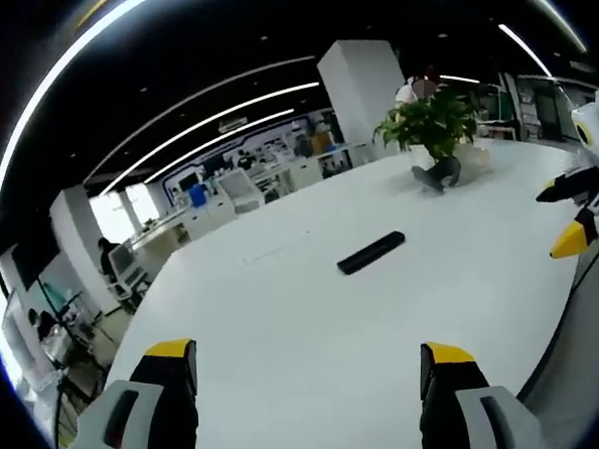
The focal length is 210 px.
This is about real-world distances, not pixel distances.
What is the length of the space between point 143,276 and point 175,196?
3.217 m

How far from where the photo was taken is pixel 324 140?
10.038 ft

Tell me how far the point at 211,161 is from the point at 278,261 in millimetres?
5171

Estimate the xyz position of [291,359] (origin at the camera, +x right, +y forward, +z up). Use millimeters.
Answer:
(-13, 250, -185)

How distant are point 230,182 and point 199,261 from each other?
1.448 metres

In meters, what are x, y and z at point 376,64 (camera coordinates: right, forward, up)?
(1.065, 2.320, 2.367)

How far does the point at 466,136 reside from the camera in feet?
1.602

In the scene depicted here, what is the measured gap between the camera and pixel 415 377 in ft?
0.527

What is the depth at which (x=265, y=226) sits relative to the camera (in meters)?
0.825

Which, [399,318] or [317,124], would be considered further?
[317,124]

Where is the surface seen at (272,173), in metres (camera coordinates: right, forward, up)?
(-0.364, 2.767, 0.676)

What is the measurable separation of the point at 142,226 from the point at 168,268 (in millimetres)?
4971

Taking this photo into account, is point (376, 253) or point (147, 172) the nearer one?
point (376, 253)

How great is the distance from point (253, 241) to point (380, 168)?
2.356ft

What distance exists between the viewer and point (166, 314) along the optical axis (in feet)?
1.559

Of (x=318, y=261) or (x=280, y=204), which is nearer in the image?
(x=318, y=261)

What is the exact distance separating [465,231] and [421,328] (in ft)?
0.821

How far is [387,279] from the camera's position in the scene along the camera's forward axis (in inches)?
12.73

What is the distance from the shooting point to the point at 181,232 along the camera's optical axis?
2.799 metres

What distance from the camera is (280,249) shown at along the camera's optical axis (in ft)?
1.913

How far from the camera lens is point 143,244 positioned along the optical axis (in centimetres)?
238.1

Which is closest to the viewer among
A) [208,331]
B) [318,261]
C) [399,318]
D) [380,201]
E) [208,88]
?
[399,318]

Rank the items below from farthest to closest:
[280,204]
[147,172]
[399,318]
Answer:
[147,172], [280,204], [399,318]
